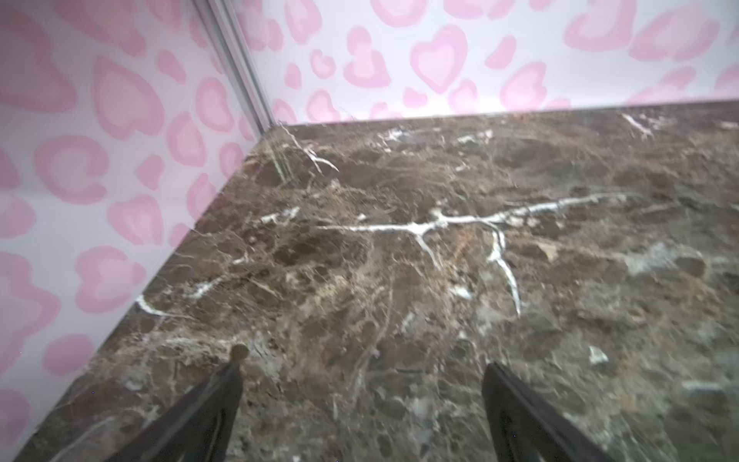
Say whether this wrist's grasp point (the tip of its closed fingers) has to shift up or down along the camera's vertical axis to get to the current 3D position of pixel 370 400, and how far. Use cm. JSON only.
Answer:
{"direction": "down", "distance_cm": 4.9}

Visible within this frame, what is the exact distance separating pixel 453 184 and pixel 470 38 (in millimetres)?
197

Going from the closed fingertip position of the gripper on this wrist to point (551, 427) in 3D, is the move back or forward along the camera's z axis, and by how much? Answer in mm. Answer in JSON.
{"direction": "back", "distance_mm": 32}

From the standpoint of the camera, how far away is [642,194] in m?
0.224

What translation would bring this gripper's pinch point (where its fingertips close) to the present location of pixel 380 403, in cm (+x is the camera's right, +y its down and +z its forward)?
(1.2, 4.9, 6.4)

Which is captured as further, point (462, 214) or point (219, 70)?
point (219, 70)

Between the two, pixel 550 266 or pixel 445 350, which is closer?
pixel 445 350

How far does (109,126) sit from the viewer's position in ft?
0.854

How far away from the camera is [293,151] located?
1.207 feet

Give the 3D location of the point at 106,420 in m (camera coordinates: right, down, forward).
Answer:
(-0.177, 0.124, 0.180)

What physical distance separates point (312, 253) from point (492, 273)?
0.155 meters

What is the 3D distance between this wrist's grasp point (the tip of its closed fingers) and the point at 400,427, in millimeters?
82

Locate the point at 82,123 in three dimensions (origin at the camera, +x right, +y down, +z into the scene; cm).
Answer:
(-26.0, -9.3, 24.1)

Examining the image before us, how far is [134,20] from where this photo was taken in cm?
27.5

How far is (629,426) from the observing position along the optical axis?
13.5 cm

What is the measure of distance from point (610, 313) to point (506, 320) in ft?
0.213

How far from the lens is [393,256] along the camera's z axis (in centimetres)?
22.7

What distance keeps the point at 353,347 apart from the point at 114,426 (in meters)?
0.171

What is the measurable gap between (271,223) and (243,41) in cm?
28.3

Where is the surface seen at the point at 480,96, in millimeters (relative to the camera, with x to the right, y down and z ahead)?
(171, -179, 370)

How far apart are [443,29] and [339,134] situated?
18.1 centimetres

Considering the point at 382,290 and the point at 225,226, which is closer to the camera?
the point at 382,290

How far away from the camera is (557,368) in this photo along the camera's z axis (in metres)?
0.156

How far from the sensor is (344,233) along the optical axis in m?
0.254

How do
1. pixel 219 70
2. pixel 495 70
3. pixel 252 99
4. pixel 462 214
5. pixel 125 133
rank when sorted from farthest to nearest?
pixel 252 99, pixel 219 70, pixel 495 70, pixel 125 133, pixel 462 214

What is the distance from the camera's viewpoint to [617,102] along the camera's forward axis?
13.25 inches

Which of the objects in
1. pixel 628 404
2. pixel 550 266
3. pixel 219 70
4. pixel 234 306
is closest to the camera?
pixel 628 404
